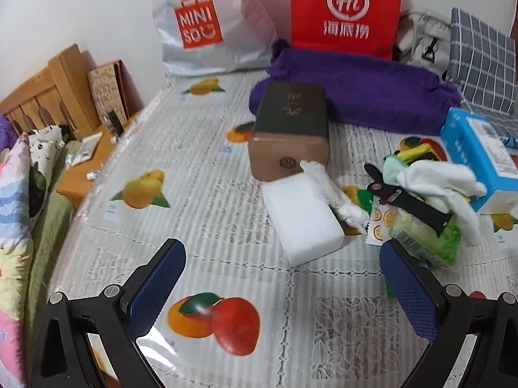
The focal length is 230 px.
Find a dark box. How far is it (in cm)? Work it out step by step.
Location: (291, 124)
Edges: (251, 132), (328, 128)
Size in the image = √((328 − 251)² + (132 − 128)²) = 77 px
Real size ≈ 7.7 cm
Distance = focal length × real size / size in the image = 230 × 7.7 / 77 = 23.0 cm
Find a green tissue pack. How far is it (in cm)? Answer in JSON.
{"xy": [427, 237], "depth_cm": 16.8}
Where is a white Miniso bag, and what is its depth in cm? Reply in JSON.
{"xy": [207, 6], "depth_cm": 30.0}
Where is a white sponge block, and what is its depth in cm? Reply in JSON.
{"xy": [302, 218], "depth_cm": 19.4}
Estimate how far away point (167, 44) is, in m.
0.371
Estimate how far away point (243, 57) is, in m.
0.405
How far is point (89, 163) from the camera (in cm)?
51.7
